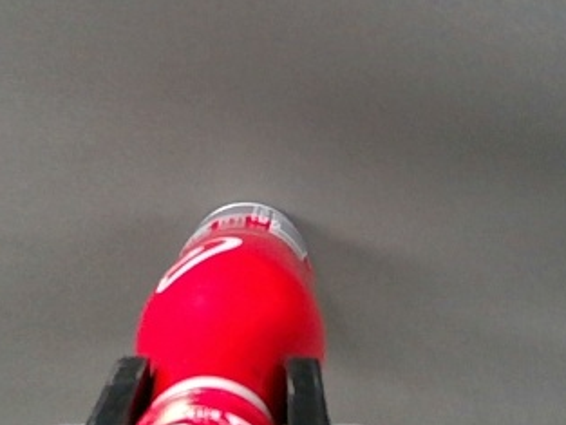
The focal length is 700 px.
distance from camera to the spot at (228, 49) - 287 mm
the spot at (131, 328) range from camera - 298 mm
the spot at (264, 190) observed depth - 295 mm
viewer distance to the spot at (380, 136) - 295 mm
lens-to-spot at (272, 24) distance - 287 mm
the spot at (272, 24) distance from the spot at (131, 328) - 142 mm
